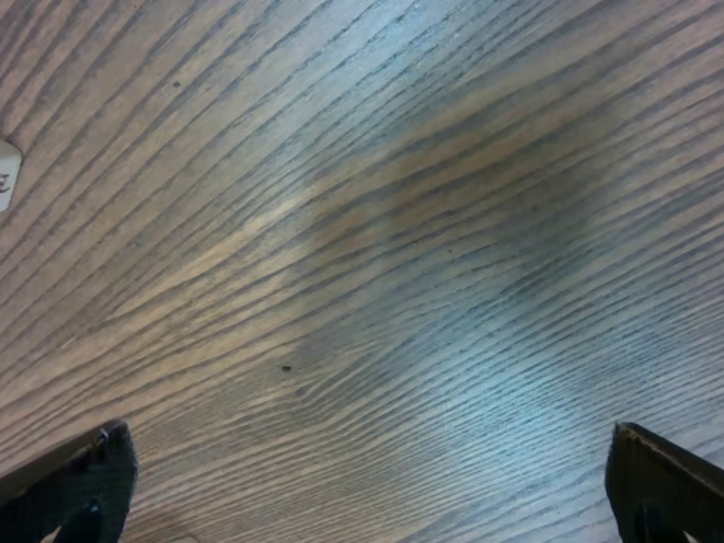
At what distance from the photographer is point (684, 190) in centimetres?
16.5

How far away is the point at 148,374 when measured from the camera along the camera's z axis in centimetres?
23.1

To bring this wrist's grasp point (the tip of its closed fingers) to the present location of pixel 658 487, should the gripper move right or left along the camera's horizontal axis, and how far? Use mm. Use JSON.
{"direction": "right", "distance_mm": 47}

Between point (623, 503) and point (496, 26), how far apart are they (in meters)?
0.14

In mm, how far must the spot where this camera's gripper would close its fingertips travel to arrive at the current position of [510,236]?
112

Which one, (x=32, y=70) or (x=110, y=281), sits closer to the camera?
(x=32, y=70)

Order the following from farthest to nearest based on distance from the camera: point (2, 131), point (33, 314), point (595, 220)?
point (33, 314) > point (2, 131) > point (595, 220)

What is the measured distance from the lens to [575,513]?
21.9 cm

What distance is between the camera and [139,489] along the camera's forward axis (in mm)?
259

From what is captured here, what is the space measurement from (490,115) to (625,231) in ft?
0.21

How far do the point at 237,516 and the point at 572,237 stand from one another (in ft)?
0.70

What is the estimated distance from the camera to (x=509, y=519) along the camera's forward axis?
227 mm

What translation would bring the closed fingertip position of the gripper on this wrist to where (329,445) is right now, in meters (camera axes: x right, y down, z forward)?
(-0.016, 0.047, 0.133)

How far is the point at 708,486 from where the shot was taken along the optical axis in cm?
6.7

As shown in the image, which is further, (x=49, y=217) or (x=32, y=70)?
(x=49, y=217)

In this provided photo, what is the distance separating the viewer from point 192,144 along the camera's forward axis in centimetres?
18.8

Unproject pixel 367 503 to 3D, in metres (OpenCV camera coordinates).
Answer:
(0.003, 0.112, 0.237)

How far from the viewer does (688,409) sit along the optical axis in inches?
7.59

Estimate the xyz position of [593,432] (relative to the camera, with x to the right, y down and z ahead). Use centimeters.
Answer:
(9.7, 6.8, 20.3)

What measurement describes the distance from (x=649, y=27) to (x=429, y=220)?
9.3cm

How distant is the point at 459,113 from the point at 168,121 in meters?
0.11

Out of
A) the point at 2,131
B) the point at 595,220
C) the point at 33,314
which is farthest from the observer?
the point at 33,314

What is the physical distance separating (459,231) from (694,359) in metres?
0.10

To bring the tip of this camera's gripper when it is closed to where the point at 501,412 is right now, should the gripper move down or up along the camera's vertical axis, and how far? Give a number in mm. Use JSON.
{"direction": "down", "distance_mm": 25}

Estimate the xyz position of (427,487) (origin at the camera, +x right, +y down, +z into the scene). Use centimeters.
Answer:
(3.1, 10.1, 22.8)

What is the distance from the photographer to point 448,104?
16.8cm

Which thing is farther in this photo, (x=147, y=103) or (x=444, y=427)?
(x=444, y=427)
